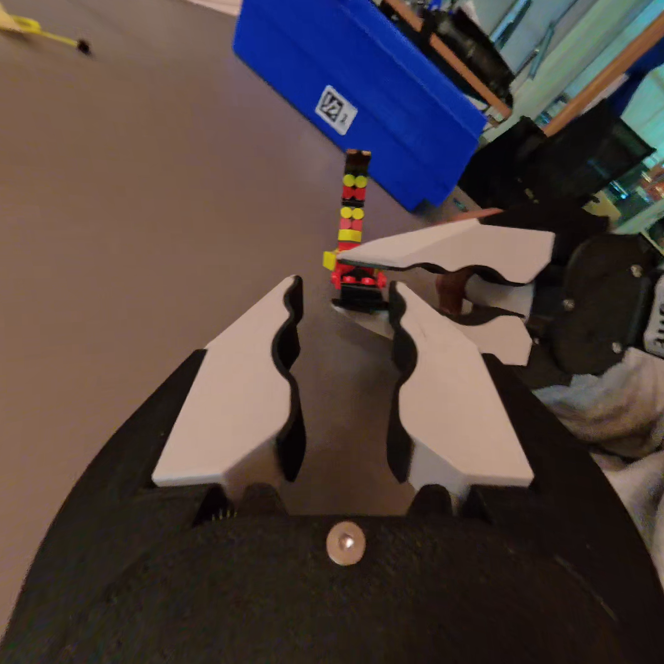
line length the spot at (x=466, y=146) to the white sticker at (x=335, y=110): 0.144 meters
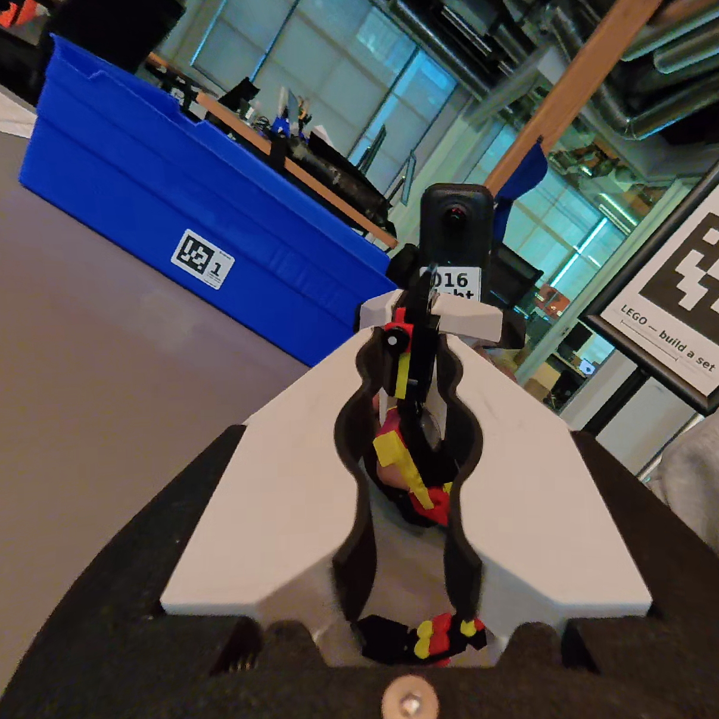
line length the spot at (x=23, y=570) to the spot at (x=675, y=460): 0.404 meters
